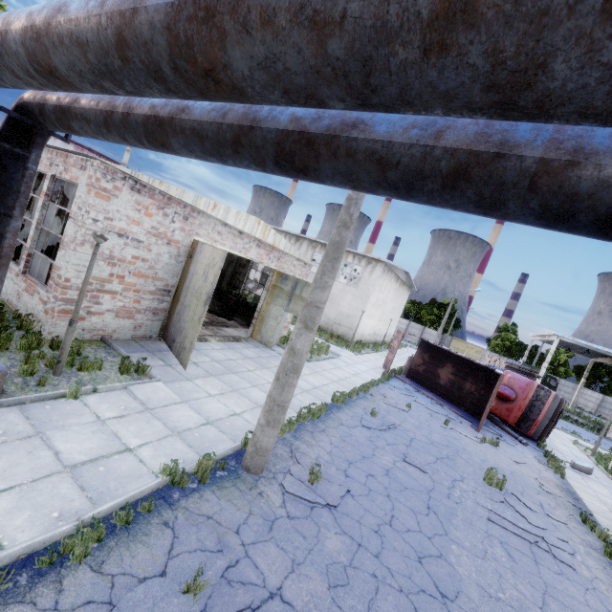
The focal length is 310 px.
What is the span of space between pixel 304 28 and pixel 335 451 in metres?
8.63

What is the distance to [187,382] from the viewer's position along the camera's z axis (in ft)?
29.5

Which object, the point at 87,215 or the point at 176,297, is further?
the point at 176,297

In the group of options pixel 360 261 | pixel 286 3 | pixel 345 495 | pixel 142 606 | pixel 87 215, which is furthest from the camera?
pixel 360 261

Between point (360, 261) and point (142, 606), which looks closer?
point (142, 606)

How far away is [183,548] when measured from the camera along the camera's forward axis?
13.5 feet

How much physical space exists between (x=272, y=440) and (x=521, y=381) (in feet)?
57.3

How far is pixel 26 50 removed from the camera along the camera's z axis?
2.42 metres

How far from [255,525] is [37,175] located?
45.3ft

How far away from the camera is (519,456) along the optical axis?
13.5 metres

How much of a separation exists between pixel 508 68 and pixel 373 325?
103 feet

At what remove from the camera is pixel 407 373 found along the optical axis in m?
21.6

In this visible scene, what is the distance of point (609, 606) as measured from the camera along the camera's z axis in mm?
6227

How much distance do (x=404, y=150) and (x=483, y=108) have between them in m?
0.91

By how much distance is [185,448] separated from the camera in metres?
6.16

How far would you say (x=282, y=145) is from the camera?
96.3 inches

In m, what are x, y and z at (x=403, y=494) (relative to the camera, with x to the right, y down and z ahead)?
(2.35, 4.57, 7.40)

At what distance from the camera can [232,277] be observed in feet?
70.6

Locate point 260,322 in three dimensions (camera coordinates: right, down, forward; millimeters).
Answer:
(-2382, 878, 16047)

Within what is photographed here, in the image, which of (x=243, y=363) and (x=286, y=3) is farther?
(x=243, y=363)

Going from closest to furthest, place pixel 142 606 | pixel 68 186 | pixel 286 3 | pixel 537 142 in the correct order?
pixel 286 3, pixel 537 142, pixel 142 606, pixel 68 186

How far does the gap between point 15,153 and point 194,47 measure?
228 inches

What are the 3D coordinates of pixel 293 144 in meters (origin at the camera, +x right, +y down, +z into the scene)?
(-0.10, -1.26, 2.39)
